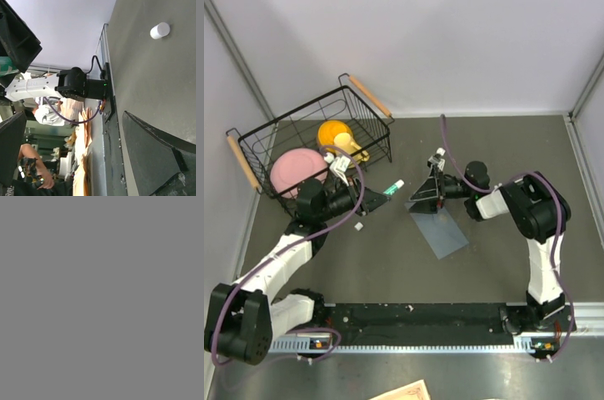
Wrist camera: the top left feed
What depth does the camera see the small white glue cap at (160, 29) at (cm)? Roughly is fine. About 25 centimeters
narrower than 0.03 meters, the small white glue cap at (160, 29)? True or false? True
